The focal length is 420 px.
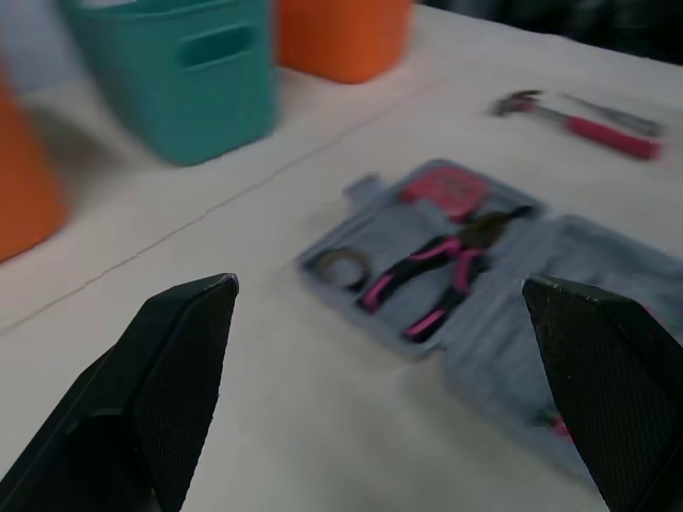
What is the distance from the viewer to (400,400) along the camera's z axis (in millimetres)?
253

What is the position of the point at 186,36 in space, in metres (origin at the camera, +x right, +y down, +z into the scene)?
(-0.136, -0.190, 0.365)

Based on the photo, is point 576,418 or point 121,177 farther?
point 121,177

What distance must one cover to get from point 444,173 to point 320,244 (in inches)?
5.71

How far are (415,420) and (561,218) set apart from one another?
0.228 metres

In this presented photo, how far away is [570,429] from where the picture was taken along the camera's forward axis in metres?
0.082

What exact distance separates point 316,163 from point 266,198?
0.252 ft

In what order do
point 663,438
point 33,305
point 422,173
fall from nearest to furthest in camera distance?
point 663,438 < point 33,305 < point 422,173

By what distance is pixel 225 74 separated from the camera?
40.6 centimetres

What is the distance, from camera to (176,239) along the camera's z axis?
364 mm

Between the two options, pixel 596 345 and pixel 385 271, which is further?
pixel 385 271

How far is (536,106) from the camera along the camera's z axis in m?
0.528

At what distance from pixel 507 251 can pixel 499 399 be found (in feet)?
0.418

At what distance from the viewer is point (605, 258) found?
12.85 inches

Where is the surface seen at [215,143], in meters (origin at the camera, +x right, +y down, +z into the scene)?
(-0.133, -0.117, 0.442)

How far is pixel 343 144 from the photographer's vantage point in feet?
1.566

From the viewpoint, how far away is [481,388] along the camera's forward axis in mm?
246

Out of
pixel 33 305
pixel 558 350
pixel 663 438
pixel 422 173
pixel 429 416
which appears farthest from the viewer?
pixel 422 173

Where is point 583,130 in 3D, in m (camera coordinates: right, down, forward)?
(0.275, -0.142, 0.479)

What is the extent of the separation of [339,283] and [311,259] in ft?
0.104

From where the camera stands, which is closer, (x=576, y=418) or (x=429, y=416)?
(x=576, y=418)

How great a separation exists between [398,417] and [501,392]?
62 mm

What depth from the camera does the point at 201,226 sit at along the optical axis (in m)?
0.375
